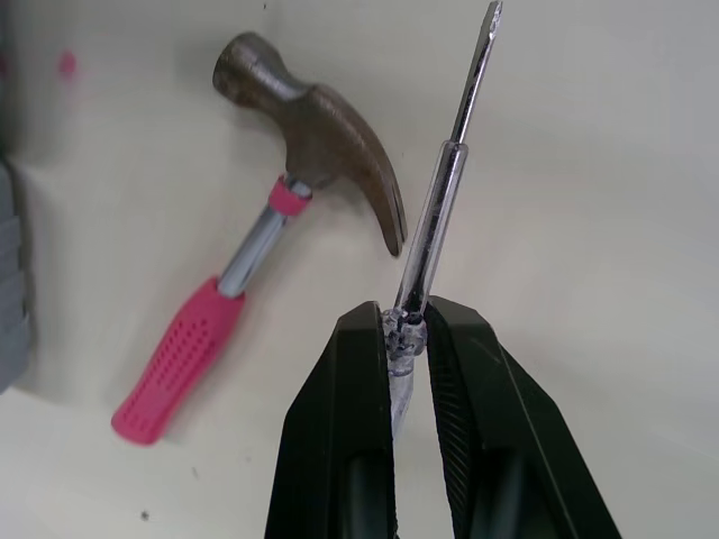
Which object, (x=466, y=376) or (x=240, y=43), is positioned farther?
(x=240, y=43)

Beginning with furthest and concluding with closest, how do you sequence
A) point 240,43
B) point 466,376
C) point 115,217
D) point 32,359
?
point 32,359, point 115,217, point 240,43, point 466,376

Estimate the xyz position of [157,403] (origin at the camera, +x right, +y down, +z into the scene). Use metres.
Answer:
(-0.087, 0.055, 0.187)

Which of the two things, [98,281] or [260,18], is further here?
[98,281]

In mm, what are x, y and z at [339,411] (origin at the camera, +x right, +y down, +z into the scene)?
(-3, 20, 65)

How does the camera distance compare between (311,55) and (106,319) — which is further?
(106,319)

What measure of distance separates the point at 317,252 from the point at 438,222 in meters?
0.059

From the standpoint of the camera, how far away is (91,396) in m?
0.212

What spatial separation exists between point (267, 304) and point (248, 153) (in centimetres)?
5.6

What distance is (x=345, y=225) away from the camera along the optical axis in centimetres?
14.6

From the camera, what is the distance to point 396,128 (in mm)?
130

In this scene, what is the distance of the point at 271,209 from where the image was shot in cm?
14.1

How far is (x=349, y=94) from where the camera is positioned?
13.1 centimetres

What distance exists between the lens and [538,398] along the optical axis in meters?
0.066

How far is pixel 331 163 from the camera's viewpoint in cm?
12.5

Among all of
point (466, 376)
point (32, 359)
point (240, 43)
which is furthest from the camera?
point (32, 359)

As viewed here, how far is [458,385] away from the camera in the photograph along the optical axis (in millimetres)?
69

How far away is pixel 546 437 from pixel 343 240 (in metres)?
0.099

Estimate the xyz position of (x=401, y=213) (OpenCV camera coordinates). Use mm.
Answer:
(11, -17, 128)

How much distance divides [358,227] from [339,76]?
0.046 metres

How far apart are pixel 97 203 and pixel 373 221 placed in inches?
4.17

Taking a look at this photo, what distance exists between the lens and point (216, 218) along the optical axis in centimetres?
15.7

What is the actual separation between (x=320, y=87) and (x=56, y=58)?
0.097 metres
